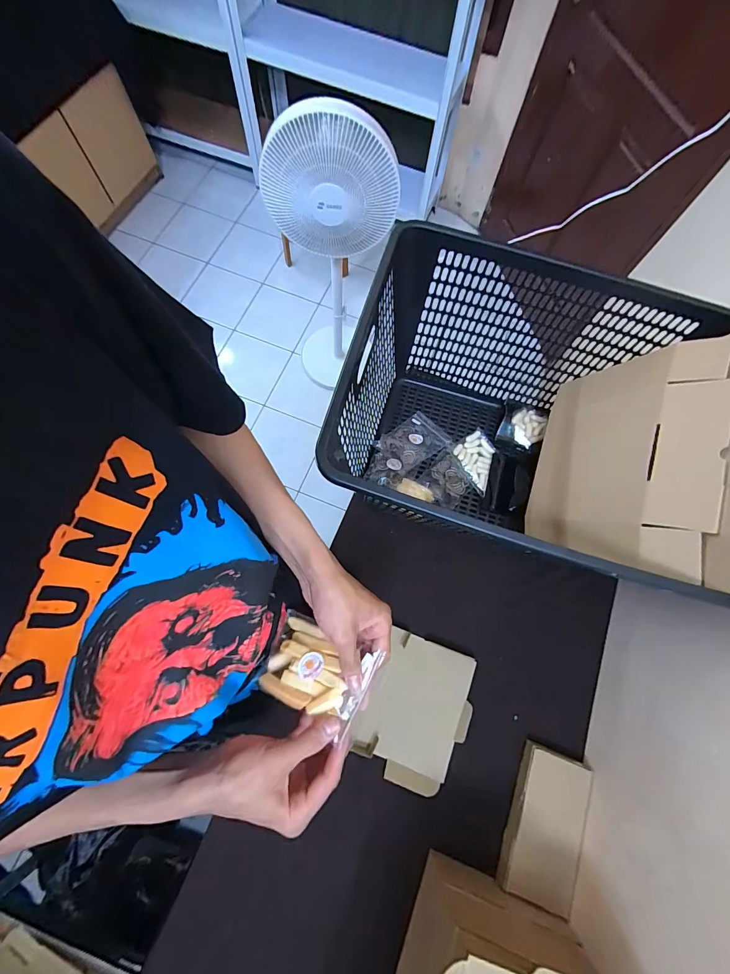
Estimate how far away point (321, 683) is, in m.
0.397
